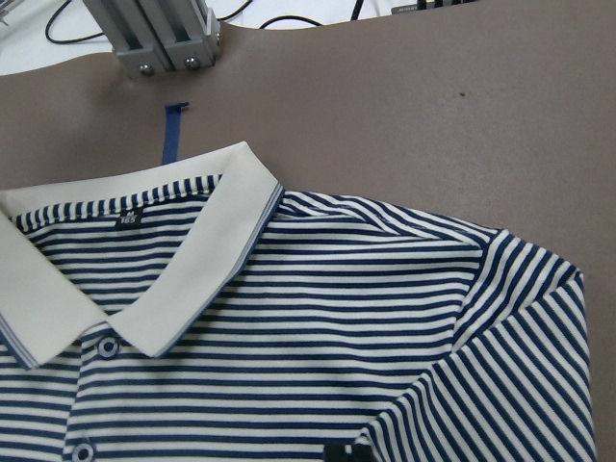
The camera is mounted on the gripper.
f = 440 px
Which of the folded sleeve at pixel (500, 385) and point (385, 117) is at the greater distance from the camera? point (385, 117)
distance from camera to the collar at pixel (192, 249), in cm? 24.4 cm
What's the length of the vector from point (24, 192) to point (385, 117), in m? 0.226 m
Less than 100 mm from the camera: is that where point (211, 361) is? nope
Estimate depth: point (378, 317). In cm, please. 22.2 cm
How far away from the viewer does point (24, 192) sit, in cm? 27.0 cm
